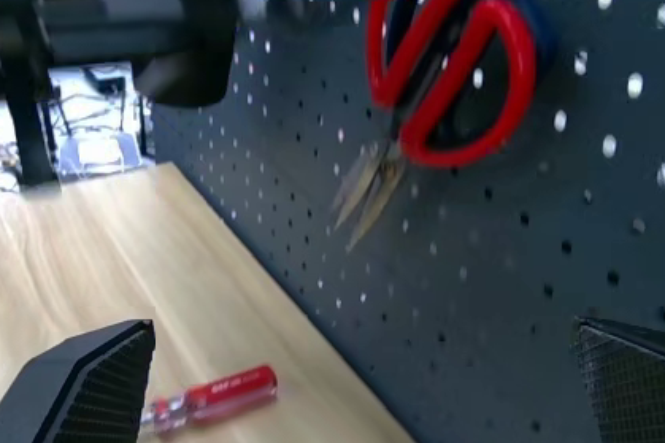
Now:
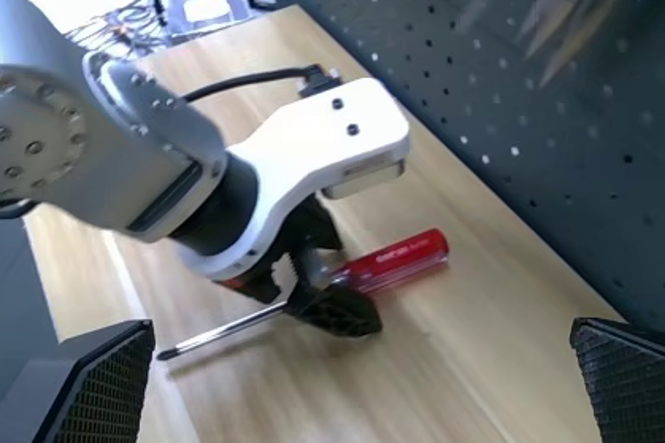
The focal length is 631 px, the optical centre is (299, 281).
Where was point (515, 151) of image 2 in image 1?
[338, 302]
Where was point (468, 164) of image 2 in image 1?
[305, 311]
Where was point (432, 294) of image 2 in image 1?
[260, 424]
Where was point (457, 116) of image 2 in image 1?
[296, 270]
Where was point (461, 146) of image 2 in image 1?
[299, 296]
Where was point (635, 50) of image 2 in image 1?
[414, 230]
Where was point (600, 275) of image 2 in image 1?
[405, 411]
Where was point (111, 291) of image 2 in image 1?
out of view
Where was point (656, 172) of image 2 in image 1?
[435, 325]
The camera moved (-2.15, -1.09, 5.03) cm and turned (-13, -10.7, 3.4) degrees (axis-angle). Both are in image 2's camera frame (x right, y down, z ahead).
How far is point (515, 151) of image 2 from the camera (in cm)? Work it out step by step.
Same point in image 1: (338, 302)
Lens distortion: small
Without the rotation = (338, 302) rotated by (13, 10.7, -3.4) degrees = (458, 149)
Shift in x = 458 − 515 = -57 px
Pixels from centre = 458 − 299 = 159 px
Depth = (focal length × move right − pixels from centre × move ahead) ÷ shift = (631 × (-2.15) − 159 × 5.03) ÷ (-57) = (-1356.65 − 799.77) ÷ (-57) = -2156.42 ÷ (-57) = 37.8 cm
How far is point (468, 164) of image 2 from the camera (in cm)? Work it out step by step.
Same point in image 1: (305, 311)
Lens distortion: small
Without the rotation = (305, 311) rotated by (13, 10.7, -3.4) degrees = (423, 161)
Shift in x = 423 − 468 = -45 px
Pixels from centre = 423 − 299 = 124 px
Depth = (focal length × move right − pixels from centre × move ahead) ÷ shift = (631 × (-2.15) − 124 × 5.03) ÷ (-45) = (-1356.65 − 623.72) ÷ (-45) = -1980.37 ÷ (-45) = 44.0 cm
